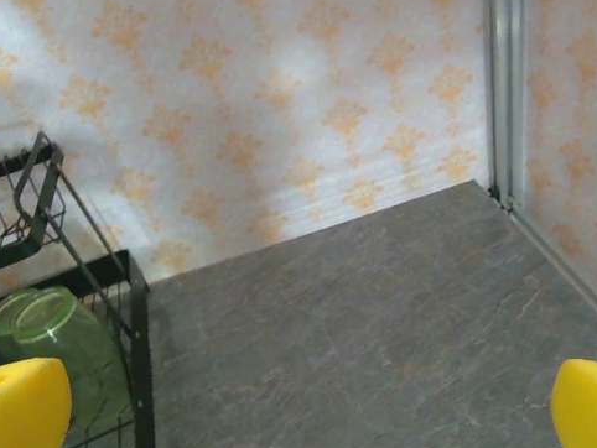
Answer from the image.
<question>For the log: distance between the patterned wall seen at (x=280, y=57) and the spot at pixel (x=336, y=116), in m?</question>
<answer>Around 0.106 m.</answer>
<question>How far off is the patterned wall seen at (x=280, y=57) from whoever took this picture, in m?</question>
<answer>Approximately 0.555 m.</answer>
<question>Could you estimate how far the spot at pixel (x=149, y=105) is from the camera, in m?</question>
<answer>The spot at pixel (x=149, y=105) sits about 0.563 m away.</answer>
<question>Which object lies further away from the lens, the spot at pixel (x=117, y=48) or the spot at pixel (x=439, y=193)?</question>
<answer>The spot at pixel (x=439, y=193) lies farther out.</answer>
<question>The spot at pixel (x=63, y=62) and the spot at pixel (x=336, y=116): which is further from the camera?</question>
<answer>The spot at pixel (x=336, y=116) sits farther back.</answer>
